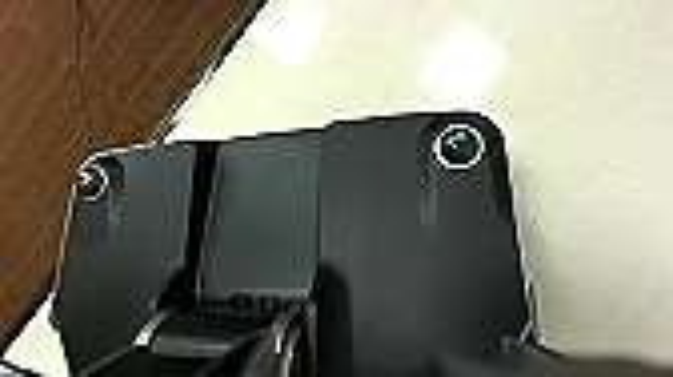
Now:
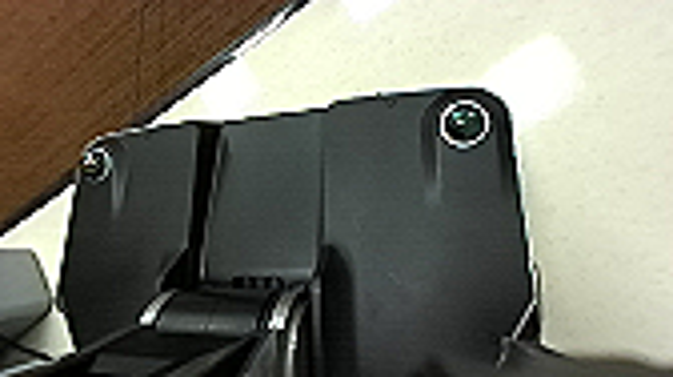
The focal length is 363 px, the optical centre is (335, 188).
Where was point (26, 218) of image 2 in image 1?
[15, 339]
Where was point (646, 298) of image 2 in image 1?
[620, 200]
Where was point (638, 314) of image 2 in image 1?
[619, 217]
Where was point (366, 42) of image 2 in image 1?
[294, 63]
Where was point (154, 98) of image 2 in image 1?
hidden
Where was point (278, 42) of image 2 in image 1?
[216, 89]
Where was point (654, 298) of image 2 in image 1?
[627, 198]
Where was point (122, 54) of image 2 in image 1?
[73, 148]
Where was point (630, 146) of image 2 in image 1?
[552, 74]
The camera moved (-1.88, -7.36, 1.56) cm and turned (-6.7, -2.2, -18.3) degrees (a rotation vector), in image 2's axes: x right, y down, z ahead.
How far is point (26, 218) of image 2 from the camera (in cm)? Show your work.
Match in image 1: (15, 339)
Lens distortion: small
Without the rotation = (15, 339) rotated by (6.7, 2.2, 18.3) degrees = (23, 190)
Parallax in y = 190 - 218 = -28 px
Pixels from centre = 190 - 188 = 2 px
Depth = (focal length * move down - pixels from centre * move ahead) / parallax = (363 * (-7.36) - 2 * 1.56) / (-28) = (-2671.68 - 3.12) / (-28) = -2674.8 / (-28) = 95.5 cm
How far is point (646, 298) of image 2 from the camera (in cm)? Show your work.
Match in image 1: (620, 200)
Lens distortion: small
Without the rotation = (620, 200) rotated by (6.7, 2.2, 18.3) degrees = (627, 251)
Parallax in y = 251 - 298 = -47 px
Pixels from centre = 251 - 188 = 63 px
Depth = (focal length * move down - pixels from centre * move ahead) / parallax = (363 * (-7.36) - 63 * 1.56) / (-47) = (-2671.68 - 98.28) / (-47) = -2769.96 / (-47) = 58.9 cm
